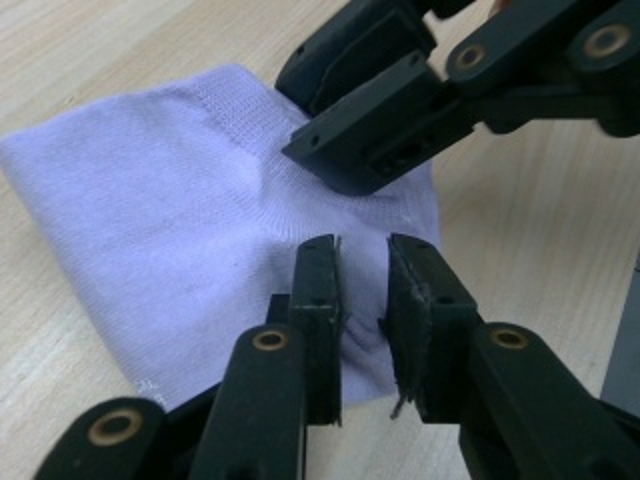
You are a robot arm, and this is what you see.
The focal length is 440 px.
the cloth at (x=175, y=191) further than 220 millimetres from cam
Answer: No.
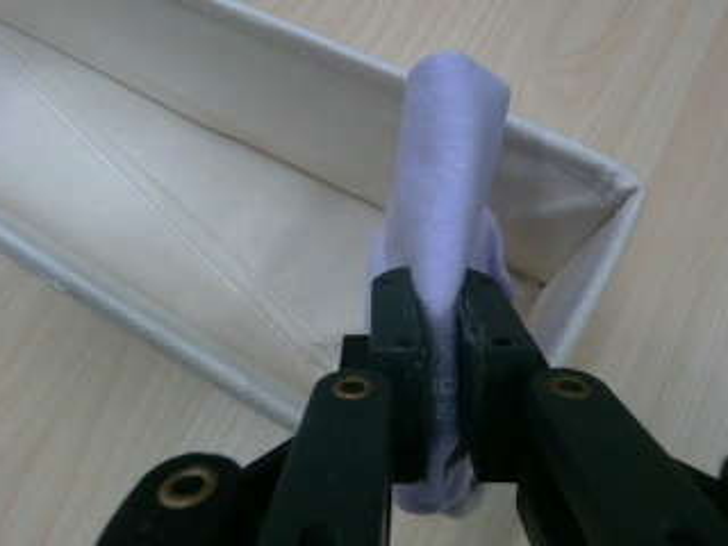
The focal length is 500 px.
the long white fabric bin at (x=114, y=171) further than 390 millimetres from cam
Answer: No.
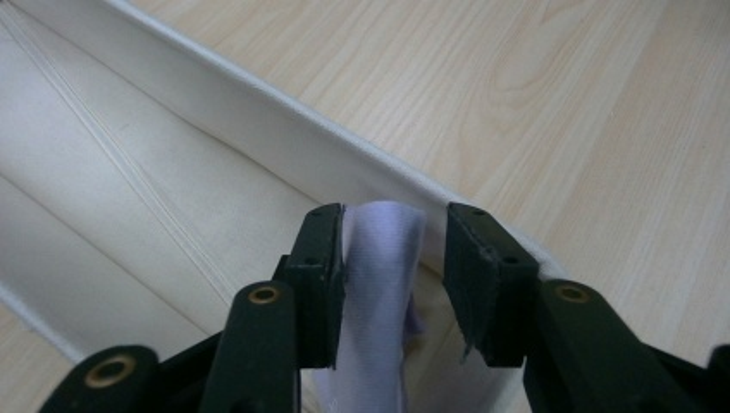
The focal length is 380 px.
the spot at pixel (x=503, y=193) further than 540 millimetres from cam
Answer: No.
